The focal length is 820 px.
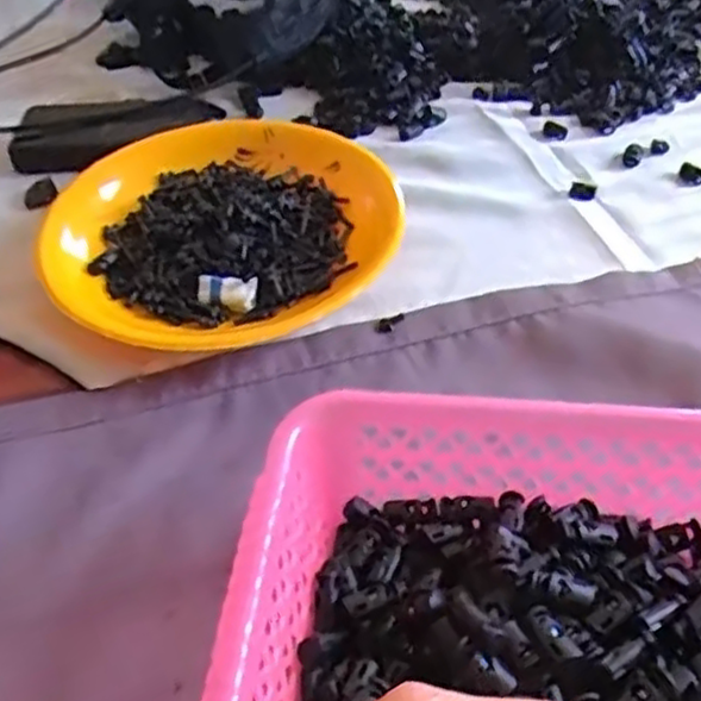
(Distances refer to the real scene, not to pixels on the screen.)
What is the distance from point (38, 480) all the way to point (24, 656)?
0.10m

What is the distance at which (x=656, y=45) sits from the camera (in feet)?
2.41

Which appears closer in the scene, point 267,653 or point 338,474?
point 267,653

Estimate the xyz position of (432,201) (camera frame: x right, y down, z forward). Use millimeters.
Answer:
(62, -112, 617)

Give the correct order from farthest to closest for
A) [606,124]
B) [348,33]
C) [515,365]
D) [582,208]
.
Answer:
1. [348,33]
2. [606,124]
3. [582,208]
4. [515,365]

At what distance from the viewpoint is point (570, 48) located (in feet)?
2.36

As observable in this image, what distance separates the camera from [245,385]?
0.50 meters

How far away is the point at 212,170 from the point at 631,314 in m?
0.33

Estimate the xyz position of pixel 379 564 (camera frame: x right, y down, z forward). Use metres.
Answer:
(0.014, 0.103, 0.393)

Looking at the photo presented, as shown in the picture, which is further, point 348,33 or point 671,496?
point 348,33

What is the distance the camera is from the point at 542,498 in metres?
0.41

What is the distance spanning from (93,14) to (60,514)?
620 mm

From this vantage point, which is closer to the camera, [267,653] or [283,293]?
[267,653]

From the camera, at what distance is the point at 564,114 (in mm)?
699

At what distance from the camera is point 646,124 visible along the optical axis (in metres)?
0.68

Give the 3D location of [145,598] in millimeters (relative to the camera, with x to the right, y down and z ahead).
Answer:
(-103, 124, 414)

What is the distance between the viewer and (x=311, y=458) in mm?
402

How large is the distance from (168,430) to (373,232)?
0.19m

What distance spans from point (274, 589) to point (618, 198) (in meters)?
0.42

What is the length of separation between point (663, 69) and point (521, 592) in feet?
1.80

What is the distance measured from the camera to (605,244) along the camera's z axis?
22.95 inches

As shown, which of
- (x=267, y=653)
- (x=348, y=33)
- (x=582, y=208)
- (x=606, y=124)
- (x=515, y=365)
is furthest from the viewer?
(x=348, y=33)

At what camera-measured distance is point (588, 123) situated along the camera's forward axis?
689 millimetres
